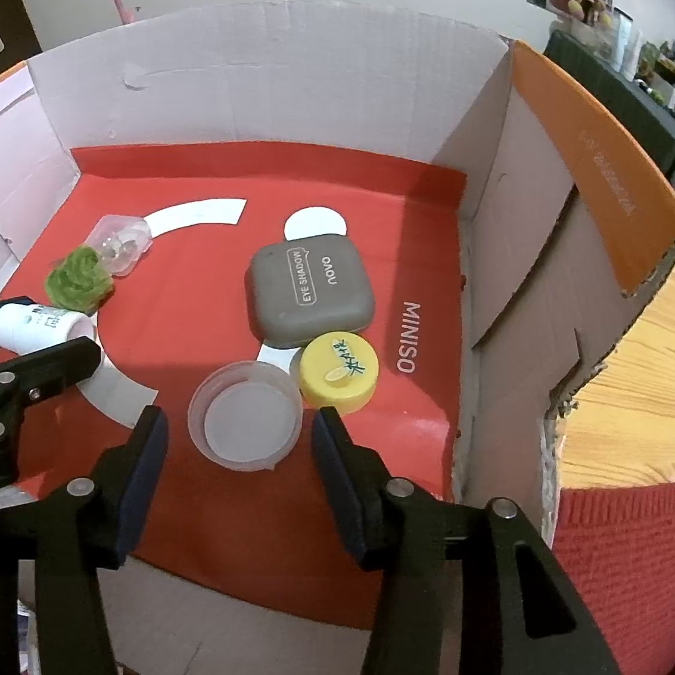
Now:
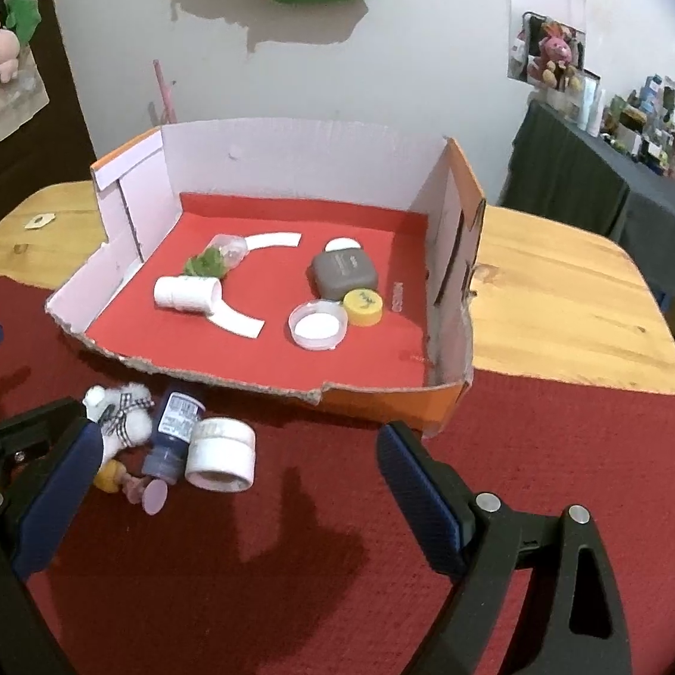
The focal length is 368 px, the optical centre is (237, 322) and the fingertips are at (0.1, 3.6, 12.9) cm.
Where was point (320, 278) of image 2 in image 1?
[264, 307]
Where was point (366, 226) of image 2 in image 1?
[356, 185]
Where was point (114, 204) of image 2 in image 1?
out of view
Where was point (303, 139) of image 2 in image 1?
[240, 40]
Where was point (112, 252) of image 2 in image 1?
out of view
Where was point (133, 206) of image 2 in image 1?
out of view
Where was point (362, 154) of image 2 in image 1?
[345, 62]
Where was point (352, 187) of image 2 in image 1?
[333, 120]
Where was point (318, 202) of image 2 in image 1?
[275, 145]
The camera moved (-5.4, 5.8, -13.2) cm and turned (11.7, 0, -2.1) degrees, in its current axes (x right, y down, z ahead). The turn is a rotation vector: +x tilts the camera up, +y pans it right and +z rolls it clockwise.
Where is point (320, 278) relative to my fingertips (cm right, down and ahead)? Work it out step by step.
In image 1: (264, 307)
Lens distortion: small
Corrected for the turn = (264, 307) rotated by (-11.7, 0, 2.1) degrees = (263, 384)
Parallax in y = 384 − 278 = 106 px
Pixels from centre = 384 − 322 = 62 px
Depth = (focal length × move down − pixels from centre × move ahead) / parallax = (368 × 5.8 − 62 × (-13.2)) / 106 = (2134.4 − (-818.4)) / 106 = 2952.8 / 106 = 27.9 cm
Right of the camera ≈ 6.4 cm
Down from the camera ≈ -3.4 cm
Offset = (right, down, depth) − fingertips = (6.4, -3.4, 27.9) − (0.1, 3.6, 12.9) = (6.3, -7.0, 15.0) cm
Between the fingers? no
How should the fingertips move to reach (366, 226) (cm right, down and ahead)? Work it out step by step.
In image 1: (356, 185)
Lens distortion: significant, but it mostly cancels in the depth
Corrected for the turn = (356, 185) rotated by (-11.7, 0, 2.1) degrees = (353, 270)
Parallax in y = 270 − 226 = 44 px
Pixels from centre = 270 − 322 = -52 px
Depth = (focal length × move down − pixels from centre × move ahead) / parallax = (368 × 5.8 − (-52) × (-13.2)) / 44 = (2134.4 − 686.4) / 44 = 1448 / 44 = 32.9 cm
Right of the camera ≈ 12.3 cm
Down from the camera ≈ -9.2 cm
Offset = (right, down, depth) − fingertips = (12.3, -9.2, 32.9) − (0.1, 3.6, 12.9) = (12.2, -12.8, 20.0) cm
Between the fingers? no
